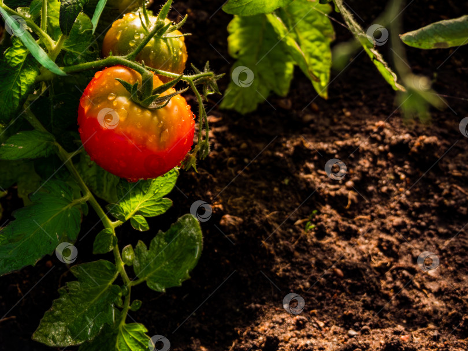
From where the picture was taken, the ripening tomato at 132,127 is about 39.9cm away.
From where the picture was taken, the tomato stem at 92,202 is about 44.4cm away.
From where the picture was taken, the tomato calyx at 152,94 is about 40.1cm away.
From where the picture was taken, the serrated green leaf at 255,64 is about 57.7cm away.
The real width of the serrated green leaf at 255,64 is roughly 4.8cm.
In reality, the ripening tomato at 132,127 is 6.8cm wide.
